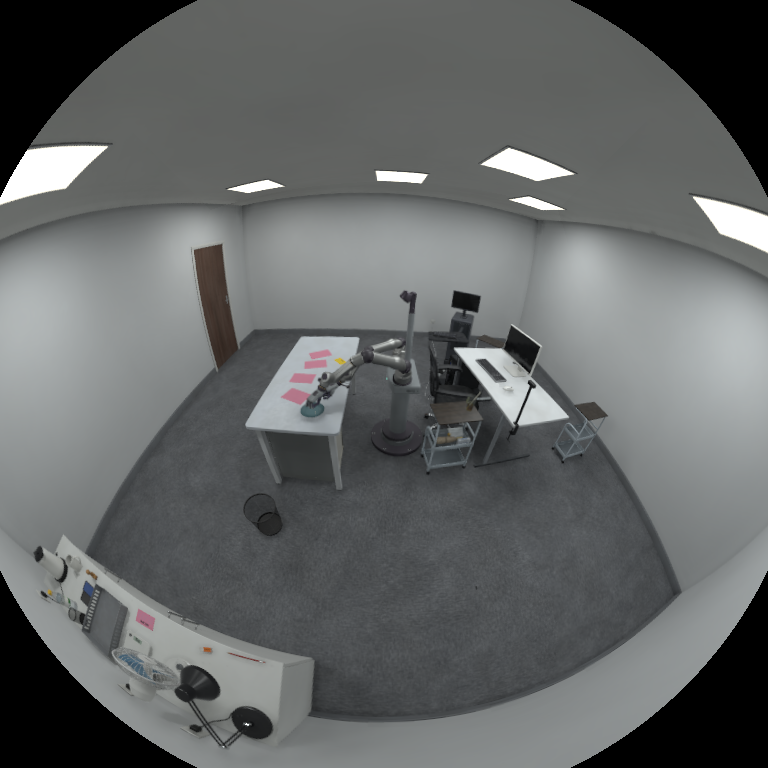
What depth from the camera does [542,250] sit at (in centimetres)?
367.1

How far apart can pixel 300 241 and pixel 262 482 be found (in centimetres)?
397.8

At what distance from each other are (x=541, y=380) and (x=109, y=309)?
5.934m

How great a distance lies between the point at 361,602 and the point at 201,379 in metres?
3.589

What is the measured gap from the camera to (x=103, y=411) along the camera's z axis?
1416 millimetres

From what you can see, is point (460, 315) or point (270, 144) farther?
point (460, 315)

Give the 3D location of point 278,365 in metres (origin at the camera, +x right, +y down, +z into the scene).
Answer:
(-1.677, -0.294, 3.853)

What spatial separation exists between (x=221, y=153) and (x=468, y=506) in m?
3.440

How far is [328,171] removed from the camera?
2.089 m

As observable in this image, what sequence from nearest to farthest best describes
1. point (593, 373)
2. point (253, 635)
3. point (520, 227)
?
point (253, 635) → point (593, 373) → point (520, 227)

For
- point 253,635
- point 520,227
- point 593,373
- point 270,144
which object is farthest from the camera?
point 520,227

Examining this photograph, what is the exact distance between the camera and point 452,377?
3.165 m

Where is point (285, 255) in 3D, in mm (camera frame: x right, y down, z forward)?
(-1817, -2370, 4105)

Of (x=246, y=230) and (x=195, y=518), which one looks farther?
(x=246, y=230)

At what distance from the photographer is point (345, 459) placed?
94.28 inches

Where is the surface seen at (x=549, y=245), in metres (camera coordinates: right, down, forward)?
(2.925, -2.447, 3.429)

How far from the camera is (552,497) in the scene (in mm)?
1968

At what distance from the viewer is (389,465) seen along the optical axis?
235.9cm

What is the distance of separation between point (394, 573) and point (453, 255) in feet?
15.325

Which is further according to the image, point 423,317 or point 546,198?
point 423,317

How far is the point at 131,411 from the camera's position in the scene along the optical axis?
1.824 metres

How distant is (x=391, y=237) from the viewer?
3.982m

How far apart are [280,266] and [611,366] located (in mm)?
5526
